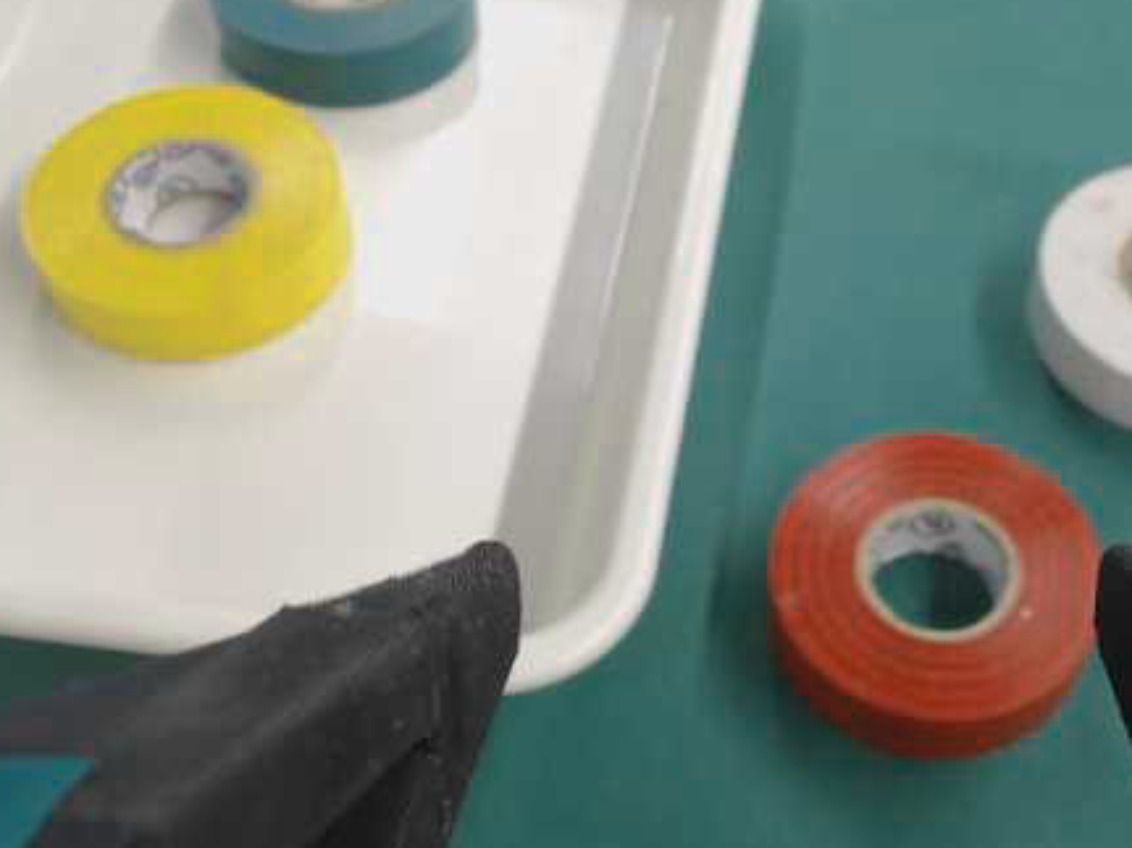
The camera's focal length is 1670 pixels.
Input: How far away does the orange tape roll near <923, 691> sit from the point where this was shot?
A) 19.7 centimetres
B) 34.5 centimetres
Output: B
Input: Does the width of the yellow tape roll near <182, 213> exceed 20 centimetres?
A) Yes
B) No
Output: B
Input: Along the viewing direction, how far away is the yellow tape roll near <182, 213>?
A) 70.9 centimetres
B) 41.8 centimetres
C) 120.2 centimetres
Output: B
